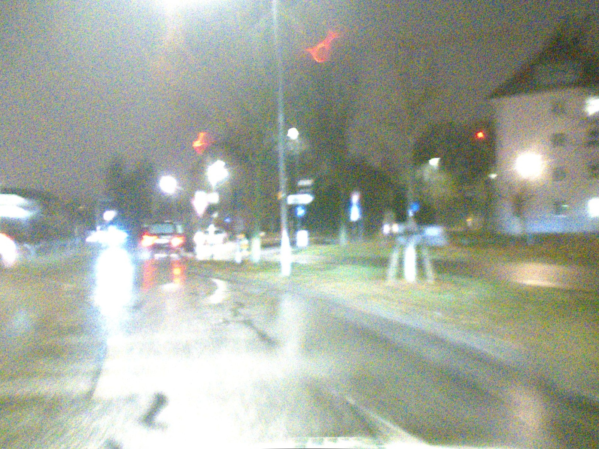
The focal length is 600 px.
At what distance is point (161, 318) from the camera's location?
412 inches

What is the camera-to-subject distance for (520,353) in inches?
266

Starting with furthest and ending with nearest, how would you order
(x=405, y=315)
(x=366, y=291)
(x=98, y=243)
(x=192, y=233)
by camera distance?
(x=98, y=243)
(x=192, y=233)
(x=366, y=291)
(x=405, y=315)

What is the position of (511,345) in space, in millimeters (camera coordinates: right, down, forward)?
(2511, 1365, 7113)

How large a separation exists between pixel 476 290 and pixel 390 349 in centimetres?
594

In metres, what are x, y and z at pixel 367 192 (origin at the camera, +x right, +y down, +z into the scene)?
(5.28, -2.32, 46.64)

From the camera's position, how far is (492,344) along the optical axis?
286 inches

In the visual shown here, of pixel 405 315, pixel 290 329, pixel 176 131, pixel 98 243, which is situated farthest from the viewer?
pixel 98 243

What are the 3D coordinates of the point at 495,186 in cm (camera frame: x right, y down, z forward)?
(1756, -321, 5395)

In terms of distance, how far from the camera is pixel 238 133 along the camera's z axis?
2285cm

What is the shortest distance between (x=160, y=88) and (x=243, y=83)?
207 inches

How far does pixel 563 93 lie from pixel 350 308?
46.2 meters

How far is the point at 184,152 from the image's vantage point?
27.2 m

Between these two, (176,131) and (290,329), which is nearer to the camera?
(290,329)

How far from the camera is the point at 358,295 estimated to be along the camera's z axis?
12.3 metres

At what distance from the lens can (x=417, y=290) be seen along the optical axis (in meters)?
13.1

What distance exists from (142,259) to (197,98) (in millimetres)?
13647

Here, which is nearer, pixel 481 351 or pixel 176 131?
pixel 481 351

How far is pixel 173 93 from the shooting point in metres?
21.0

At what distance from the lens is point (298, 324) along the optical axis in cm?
954

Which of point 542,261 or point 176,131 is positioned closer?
point 542,261

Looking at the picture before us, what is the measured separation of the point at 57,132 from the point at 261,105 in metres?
11.7

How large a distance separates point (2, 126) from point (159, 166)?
775 cm
